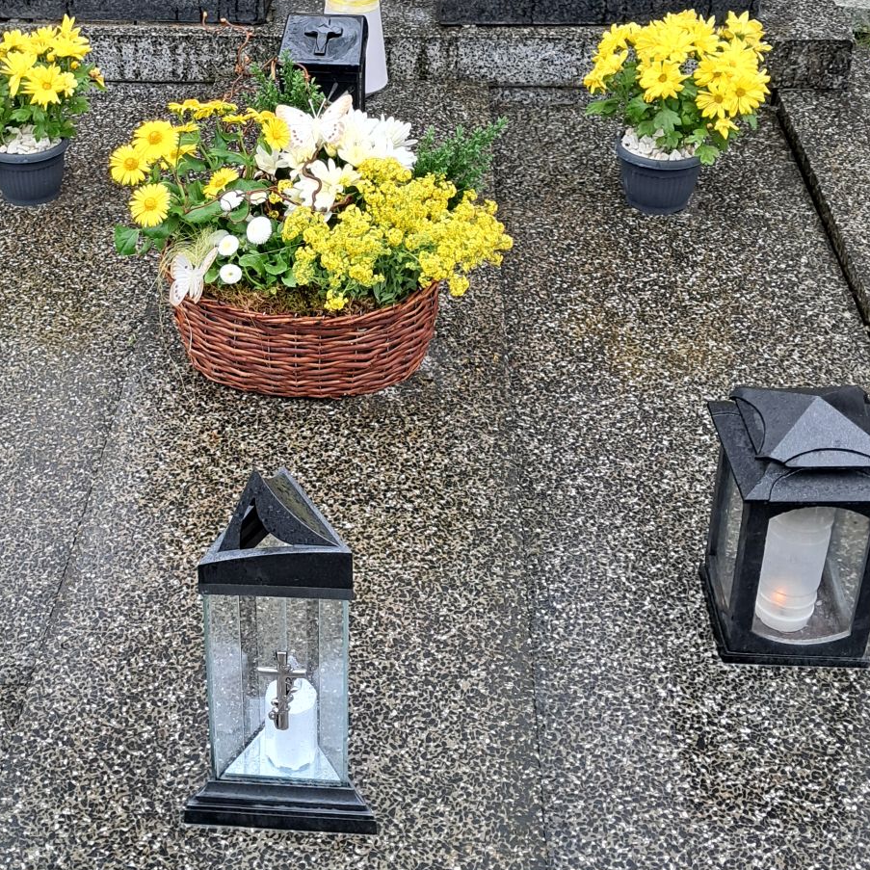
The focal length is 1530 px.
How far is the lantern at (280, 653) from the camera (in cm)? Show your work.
Edge pixels: (287, 469), (268, 827)
Actual span ≈ 30.1 cm
Span in the image = √((287 - 268)² + (827 - 469)²) = 359 px
Depth = focal length × actual span / span in the image = 1530 × 30.1 / 359 = 128.3 cm
